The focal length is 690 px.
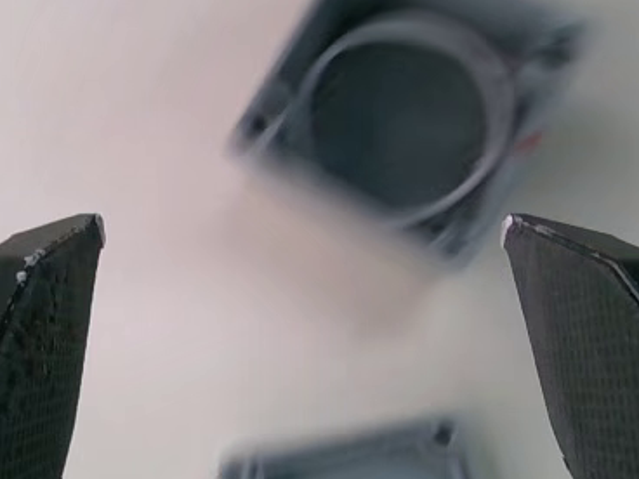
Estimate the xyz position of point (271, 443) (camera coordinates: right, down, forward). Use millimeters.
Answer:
(-14, 58, 199)

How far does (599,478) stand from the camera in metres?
0.084

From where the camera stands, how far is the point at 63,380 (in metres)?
0.081

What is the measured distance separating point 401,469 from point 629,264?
134mm

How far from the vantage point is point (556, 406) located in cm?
9.5

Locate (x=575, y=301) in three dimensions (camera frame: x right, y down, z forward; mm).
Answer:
(31, 7, 88)

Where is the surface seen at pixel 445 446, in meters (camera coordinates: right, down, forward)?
(0.034, 0.057, 0.198)

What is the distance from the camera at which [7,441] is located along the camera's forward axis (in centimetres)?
6.5

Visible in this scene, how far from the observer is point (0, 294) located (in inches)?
2.66

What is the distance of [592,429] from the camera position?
0.279 feet

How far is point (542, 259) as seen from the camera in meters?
0.097

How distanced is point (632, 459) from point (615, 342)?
0.012 metres

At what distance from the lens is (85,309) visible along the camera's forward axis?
9.1 cm

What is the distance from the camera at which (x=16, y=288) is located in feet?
0.225
